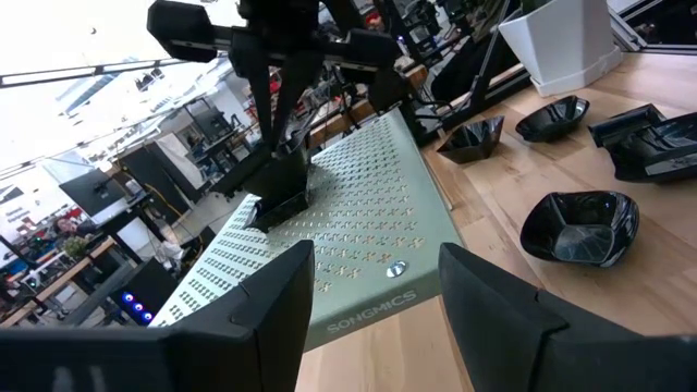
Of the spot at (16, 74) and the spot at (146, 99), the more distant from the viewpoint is the spot at (146, 99).
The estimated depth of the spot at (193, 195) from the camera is 3.97 m.
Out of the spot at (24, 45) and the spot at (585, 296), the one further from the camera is the spot at (24, 45).
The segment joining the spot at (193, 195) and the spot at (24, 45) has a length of 2.06 m.
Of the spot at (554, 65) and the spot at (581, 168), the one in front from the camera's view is the spot at (581, 168).
